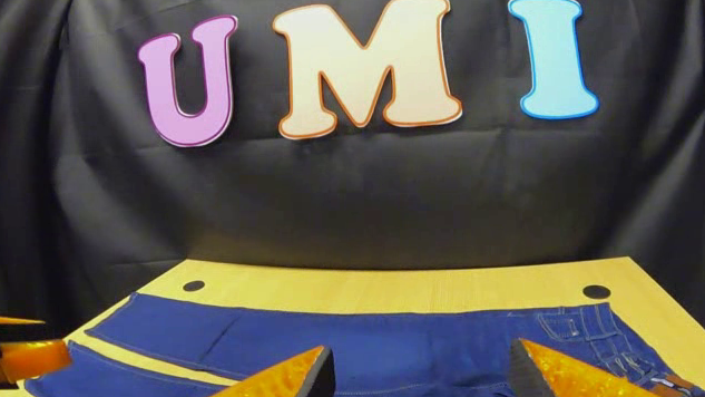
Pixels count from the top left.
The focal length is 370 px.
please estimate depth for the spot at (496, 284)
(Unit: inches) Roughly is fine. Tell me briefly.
The depth of the spot at (496, 284) is 26 in.
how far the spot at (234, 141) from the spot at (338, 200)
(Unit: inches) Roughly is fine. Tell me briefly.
As the crow flies, the spot at (234, 141) to the spot at (338, 200) is 12 in.
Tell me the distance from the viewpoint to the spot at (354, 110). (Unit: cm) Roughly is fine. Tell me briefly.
The spot at (354, 110) has a depth from the camera of 75 cm.
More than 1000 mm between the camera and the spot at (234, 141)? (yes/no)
No
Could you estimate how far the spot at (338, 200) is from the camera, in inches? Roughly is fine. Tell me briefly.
Seen from the camera, the spot at (338, 200) lies at a depth of 32 in.
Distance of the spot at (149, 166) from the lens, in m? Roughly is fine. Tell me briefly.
From the viewpoint of this photo, the spot at (149, 166) is 0.87 m away.
